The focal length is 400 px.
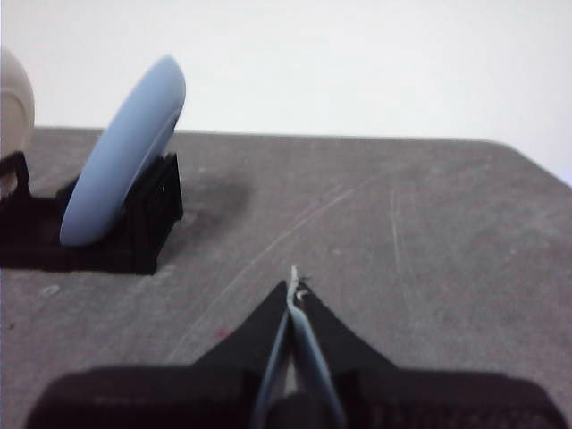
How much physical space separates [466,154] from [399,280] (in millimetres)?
425

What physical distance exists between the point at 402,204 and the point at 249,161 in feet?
0.820

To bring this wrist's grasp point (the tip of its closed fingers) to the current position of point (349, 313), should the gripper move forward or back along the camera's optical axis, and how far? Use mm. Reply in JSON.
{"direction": "forward", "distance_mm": 202}

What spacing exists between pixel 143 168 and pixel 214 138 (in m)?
0.406

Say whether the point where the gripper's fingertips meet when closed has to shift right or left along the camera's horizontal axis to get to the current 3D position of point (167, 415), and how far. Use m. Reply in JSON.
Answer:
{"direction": "left", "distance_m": 0.016}

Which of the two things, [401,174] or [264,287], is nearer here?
[264,287]

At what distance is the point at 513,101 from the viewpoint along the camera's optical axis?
2.455ft

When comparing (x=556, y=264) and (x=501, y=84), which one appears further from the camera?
(x=501, y=84)

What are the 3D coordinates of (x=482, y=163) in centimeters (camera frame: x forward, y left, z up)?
(67.0, -31.3, 8.3)

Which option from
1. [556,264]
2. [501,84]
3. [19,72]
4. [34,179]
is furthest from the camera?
[501,84]

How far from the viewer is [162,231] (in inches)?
16.06

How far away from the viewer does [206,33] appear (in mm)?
688

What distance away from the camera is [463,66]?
717 millimetres

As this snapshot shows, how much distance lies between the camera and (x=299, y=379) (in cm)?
11.0

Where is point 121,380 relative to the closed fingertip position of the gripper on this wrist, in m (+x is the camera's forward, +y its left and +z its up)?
(-0.079, 0.023, 0.003)

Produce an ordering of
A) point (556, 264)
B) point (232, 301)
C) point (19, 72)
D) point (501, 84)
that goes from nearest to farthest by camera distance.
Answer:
point (232, 301) → point (19, 72) → point (556, 264) → point (501, 84)

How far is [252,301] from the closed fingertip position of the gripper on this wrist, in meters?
0.219

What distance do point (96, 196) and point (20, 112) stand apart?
0.609ft

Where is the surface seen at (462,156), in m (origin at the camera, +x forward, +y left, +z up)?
(0.695, -0.291, 0.097)

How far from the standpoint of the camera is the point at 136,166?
313 mm

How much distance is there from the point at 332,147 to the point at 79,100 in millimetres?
467

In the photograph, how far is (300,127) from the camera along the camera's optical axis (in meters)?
0.766

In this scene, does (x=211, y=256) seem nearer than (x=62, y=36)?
Yes

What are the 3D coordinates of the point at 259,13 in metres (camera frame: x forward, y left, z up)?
(0.677, 0.056, 0.334)

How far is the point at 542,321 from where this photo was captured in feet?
1.104

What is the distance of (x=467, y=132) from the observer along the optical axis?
2.546ft
